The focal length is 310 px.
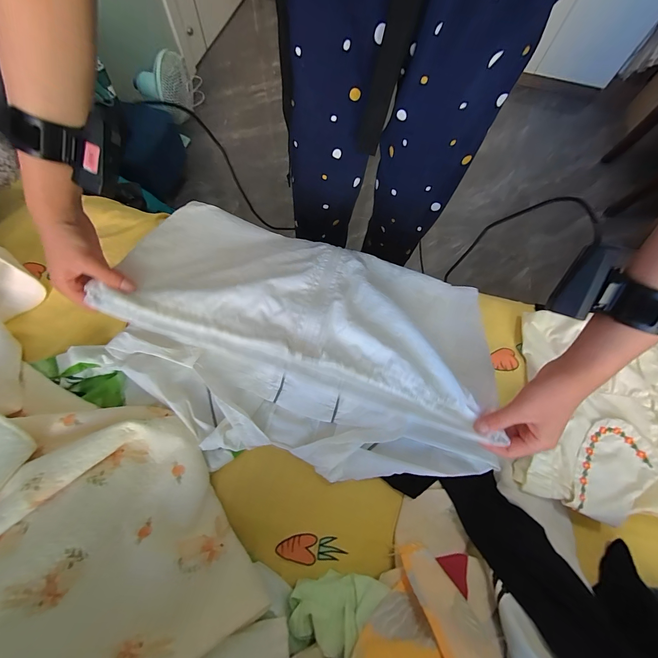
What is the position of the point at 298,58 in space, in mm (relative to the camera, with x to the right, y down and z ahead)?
(-42, -374, 426)

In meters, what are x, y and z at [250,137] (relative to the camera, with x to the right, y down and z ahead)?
(-0.353, -0.856, 1.379)

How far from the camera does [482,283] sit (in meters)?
1.12

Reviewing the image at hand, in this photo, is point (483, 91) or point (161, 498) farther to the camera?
point (483, 91)

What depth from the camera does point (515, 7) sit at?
343 millimetres

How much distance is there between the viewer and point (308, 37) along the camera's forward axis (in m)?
0.40

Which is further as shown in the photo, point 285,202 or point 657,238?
point 285,202

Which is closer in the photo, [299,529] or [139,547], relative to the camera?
[139,547]

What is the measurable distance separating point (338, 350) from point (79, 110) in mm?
357

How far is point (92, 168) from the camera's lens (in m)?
0.30

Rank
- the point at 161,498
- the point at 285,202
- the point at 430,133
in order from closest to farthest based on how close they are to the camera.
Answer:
the point at 161,498
the point at 430,133
the point at 285,202

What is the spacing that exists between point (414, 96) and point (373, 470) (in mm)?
529

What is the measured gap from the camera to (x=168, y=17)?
1.31 metres

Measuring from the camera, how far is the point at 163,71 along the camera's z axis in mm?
1057

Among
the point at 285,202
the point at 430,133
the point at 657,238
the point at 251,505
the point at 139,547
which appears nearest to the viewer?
the point at 657,238

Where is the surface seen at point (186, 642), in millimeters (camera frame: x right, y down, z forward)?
(-131, 288, 283)

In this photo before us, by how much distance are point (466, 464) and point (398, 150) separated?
51.3 cm

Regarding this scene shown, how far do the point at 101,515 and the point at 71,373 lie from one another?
193 mm

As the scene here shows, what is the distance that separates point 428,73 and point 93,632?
2.339 feet

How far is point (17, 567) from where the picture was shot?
0.28 meters

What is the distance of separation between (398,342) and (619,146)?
1.65 metres

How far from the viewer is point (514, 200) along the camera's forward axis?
1.27m

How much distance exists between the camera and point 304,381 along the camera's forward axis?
451 millimetres
